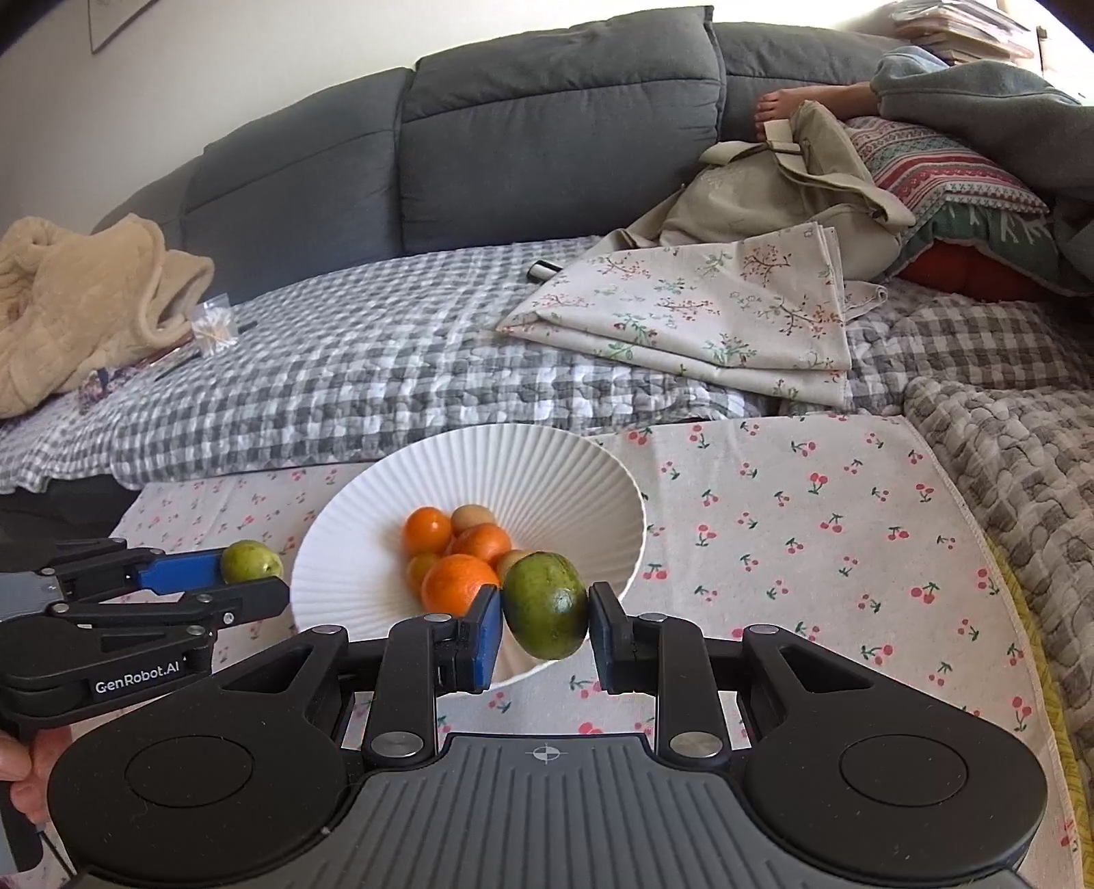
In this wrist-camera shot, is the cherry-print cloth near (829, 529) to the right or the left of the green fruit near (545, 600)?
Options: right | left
right
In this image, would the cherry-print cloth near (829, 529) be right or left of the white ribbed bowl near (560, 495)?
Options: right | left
right
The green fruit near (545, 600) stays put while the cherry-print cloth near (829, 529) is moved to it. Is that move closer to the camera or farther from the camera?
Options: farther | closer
closer
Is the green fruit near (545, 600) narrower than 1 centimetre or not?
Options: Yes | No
No
